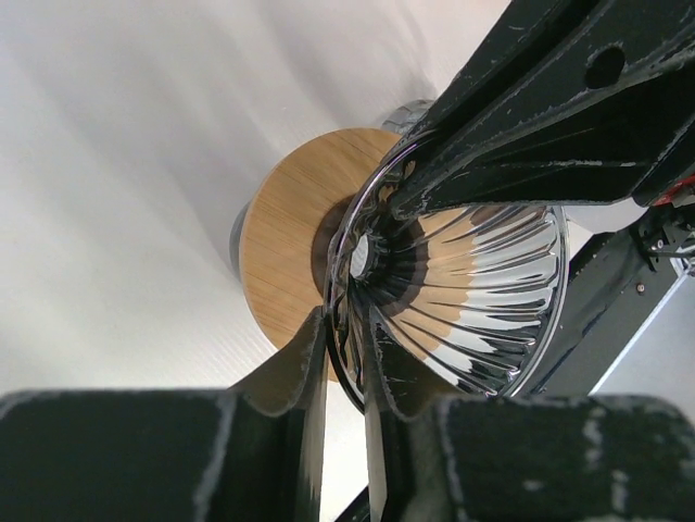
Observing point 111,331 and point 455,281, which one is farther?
point 111,331

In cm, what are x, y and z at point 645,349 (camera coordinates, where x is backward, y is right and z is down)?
(-51.4, 36.0, 10.4)

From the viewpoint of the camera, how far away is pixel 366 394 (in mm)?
108

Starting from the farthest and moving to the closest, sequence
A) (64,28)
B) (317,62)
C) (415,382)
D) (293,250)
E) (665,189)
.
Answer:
(317,62) → (64,28) → (293,250) → (665,189) → (415,382)

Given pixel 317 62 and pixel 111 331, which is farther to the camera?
pixel 317 62

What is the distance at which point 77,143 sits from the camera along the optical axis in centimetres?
26.8

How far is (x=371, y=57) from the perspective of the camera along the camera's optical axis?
0.349 m

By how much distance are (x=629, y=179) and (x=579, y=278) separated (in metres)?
0.365

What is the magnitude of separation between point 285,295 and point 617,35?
14.2 cm

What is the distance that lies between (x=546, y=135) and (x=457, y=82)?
0.032 metres

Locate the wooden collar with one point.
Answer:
(285, 245)

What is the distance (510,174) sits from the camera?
0.143 meters

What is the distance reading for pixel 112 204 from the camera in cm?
27.7

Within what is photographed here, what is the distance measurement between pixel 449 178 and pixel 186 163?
0.717 ft

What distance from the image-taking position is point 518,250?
0.183 meters

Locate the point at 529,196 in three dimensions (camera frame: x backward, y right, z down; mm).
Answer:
(-148, 62, -24)

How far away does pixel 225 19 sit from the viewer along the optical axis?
0.301 metres

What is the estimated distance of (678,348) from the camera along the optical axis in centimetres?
54.4
